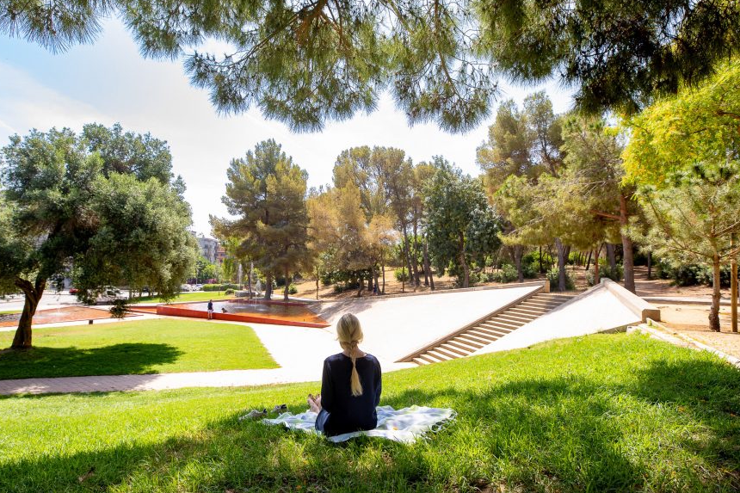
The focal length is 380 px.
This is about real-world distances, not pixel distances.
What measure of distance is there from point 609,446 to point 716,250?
28.1 feet

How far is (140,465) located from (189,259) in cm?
1271

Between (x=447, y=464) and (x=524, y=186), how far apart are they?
66.2ft

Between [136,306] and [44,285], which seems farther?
[136,306]

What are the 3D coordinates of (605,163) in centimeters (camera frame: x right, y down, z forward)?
(1020, -361, 1744)

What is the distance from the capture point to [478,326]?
15.2 m

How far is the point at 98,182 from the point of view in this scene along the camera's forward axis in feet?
40.4

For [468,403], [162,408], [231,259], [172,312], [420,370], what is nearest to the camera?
[468,403]

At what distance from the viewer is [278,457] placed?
113 inches

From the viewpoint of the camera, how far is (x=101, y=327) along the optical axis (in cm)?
1988

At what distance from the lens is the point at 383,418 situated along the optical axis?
12.0 feet

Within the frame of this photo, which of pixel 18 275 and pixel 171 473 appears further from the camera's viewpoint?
pixel 18 275

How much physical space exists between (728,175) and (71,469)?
470 inches

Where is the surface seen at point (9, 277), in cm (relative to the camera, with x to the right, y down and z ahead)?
(-1171, 101, 1170)

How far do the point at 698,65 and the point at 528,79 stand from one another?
1.50 m

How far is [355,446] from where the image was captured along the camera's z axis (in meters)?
3.00

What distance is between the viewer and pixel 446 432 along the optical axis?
328 cm

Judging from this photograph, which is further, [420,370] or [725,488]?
[420,370]

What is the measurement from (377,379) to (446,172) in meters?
28.7

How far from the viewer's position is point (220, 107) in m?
4.98

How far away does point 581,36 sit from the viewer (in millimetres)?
4104

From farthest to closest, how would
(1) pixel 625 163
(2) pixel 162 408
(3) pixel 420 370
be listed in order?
(1) pixel 625 163
(3) pixel 420 370
(2) pixel 162 408

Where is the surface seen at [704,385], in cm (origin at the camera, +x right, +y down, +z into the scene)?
(372, 155, 458)
